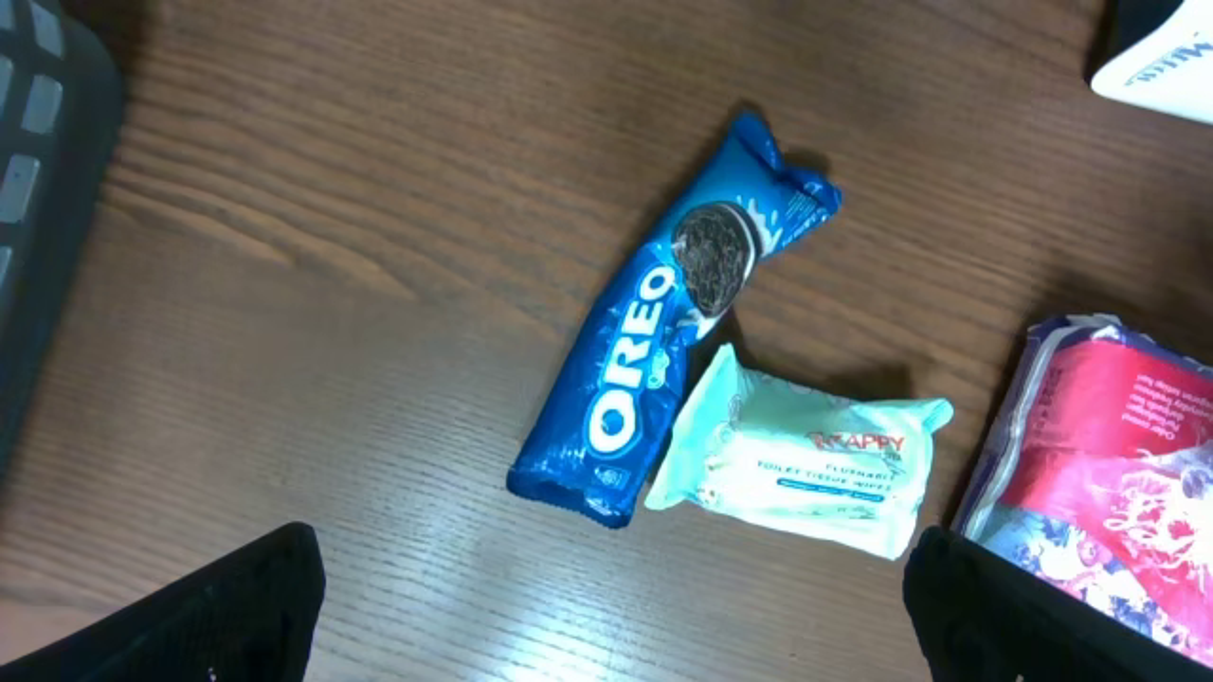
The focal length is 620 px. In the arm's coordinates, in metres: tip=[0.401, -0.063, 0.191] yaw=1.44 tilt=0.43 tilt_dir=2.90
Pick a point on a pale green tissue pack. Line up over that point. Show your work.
Pale green tissue pack: at (802, 461)
Going straight down, the gripper lands at: (591, 407)
Offset right in the image ≈ 0.090 m
Offset up in the image ≈ -0.022 m
Image right, in the arm's axes = (cos(yaw), sin(yaw)) = (cos(1.44), sin(1.44)) = (0.130, 0.991)
Image up, in the arm's axes = (-sin(yaw), cos(yaw)) = (-0.991, 0.130)
Move = offset right × image right + offset up × image up = 0.090 × (0.130, 0.991) + (-0.022) × (-0.991, 0.130) = (0.034, 0.086) m
New position = tip + move = (0.401, -0.063) + (0.034, 0.086) = (0.435, 0.023) m
Distance to move = √(0.034² + 0.086²) = 0.092 m
Lined up before moving (within 0.02 m)? 0.092 ≥ 0.02, so no
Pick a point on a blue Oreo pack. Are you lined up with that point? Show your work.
Blue Oreo pack: at (755, 201)
Going straight down, the gripper lands at: (591, 407)
Offset right in the image ≈ 0.069 m
Offset up in the image ≈ 0.089 m
Image right, in the arm's axes = (cos(yaw), sin(yaw)) = (cos(1.44), sin(1.44)) = (0.130, 0.991)
Image up, in the arm's axes = (-sin(yaw), cos(yaw)) = (-0.991, 0.130)
Move = offset right × image right + offset up × image up = 0.069 × (0.130, 0.991) + 0.089 × (-0.991, 0.130) = (-0.079, 0.080) m
New position = tip + move = (0.401, -0.063) + (-0.079, 0.080) = (0.322, 0.017) m
Distance to move = √((-0.079)² + 0.080²) = 0.112 m
Lined up (within 0.02 m)? 0.112 ≥ 0.02, so no
